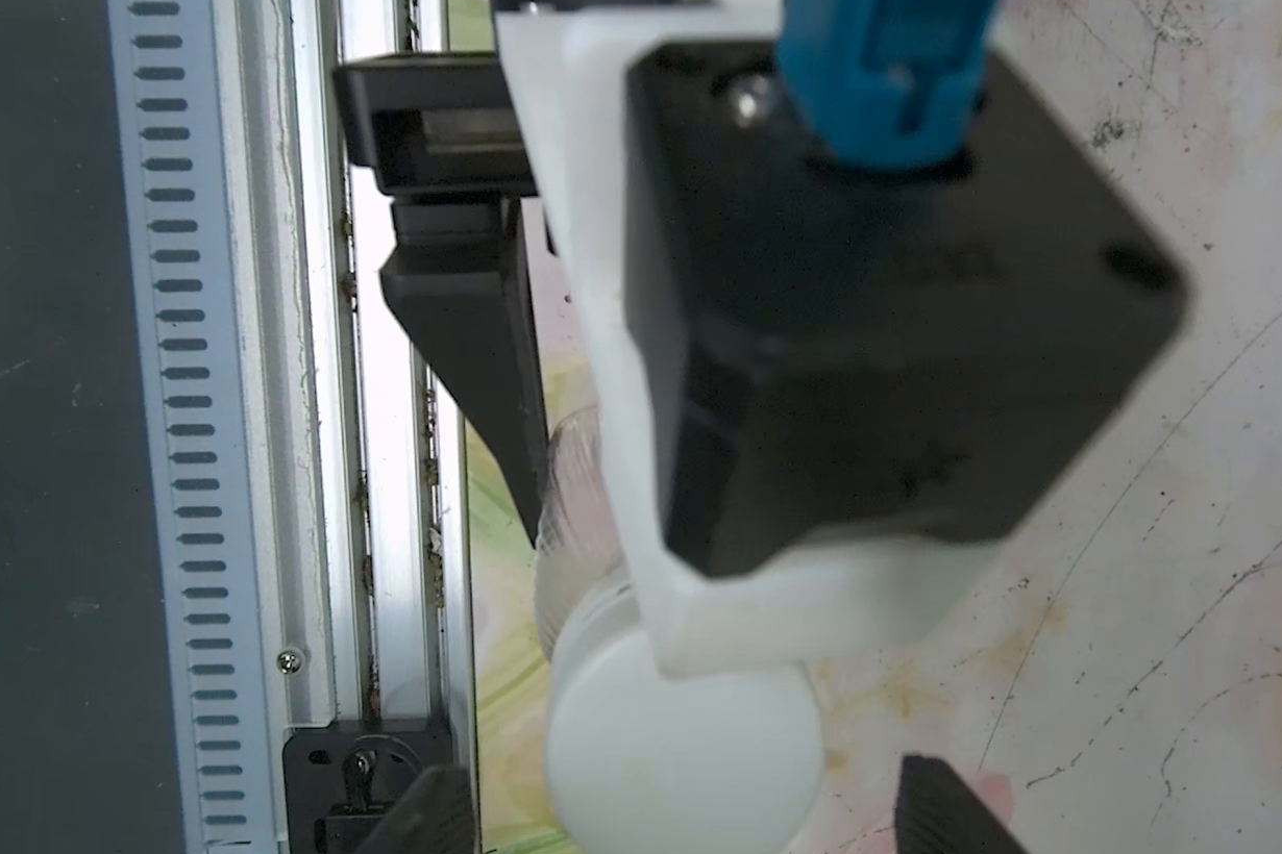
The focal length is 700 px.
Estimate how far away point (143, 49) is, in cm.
27.6
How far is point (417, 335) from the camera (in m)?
0.12
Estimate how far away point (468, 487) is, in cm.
30.5
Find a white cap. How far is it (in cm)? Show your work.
Position in the image: (684, 764)
Edges: (552, 697), (806, 818)
Span in the image = sqrt((806 - 552)^2 + (818 - 697)^2) = 281 px
Actual span ≈ 3.8 cm
Distance from the camera = focal length * actual span / span in the image = 700 * 3.8 / 281 = 9.5 cm
